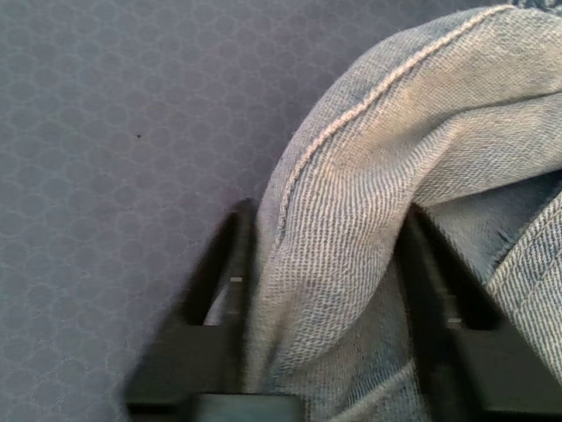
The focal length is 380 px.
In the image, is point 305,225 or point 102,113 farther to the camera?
point 102,113

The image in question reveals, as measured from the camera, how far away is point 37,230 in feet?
0.396

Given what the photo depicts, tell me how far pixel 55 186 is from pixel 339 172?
0.092m

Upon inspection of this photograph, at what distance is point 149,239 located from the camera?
0.416ft

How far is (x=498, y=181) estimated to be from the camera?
0.353ft

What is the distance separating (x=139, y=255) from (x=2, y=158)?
2.05 inches

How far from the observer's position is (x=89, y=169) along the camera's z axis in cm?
12.5

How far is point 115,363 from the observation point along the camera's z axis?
123 mm

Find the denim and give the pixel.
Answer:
(360, 193)

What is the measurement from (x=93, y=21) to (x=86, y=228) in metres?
0.069

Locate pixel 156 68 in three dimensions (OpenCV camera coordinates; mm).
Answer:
(-43, -49, 130)

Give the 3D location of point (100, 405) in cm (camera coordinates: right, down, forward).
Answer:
(-5.9, 6.3, 12.2)

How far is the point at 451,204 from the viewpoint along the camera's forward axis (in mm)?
116

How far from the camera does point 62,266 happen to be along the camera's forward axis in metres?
0.122

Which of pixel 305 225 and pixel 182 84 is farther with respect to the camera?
pixel 182 84

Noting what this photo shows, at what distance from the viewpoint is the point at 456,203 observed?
4.58 inches

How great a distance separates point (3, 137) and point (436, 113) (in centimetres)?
13.2
